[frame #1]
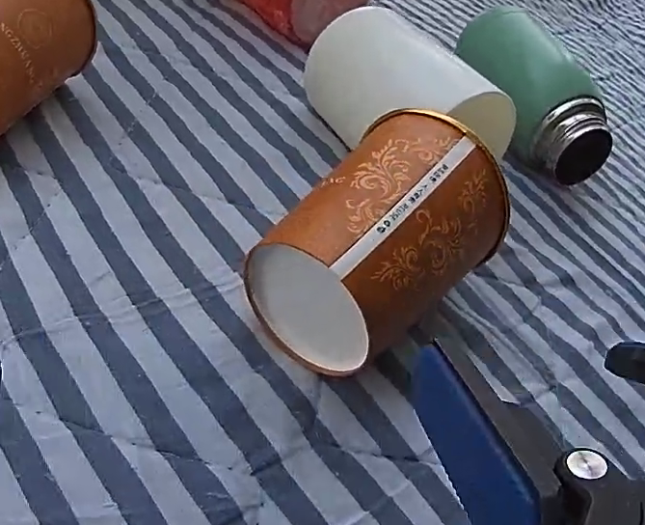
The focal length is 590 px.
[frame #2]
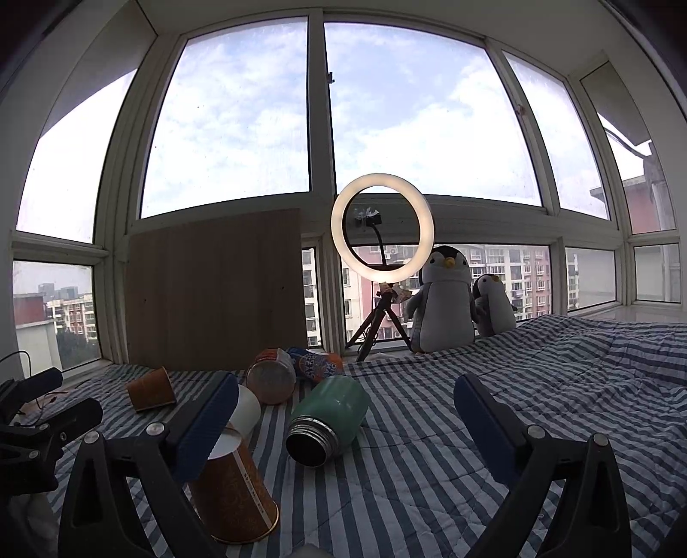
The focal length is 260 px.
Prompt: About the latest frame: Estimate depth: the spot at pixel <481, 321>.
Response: ~0.66 m.

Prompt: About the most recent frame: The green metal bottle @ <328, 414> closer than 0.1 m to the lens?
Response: No.

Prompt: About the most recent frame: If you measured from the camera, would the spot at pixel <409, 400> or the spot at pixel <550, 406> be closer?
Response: The spot at pixel <550, 406>.

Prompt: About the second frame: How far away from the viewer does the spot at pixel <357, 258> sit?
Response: ~0.63 m.

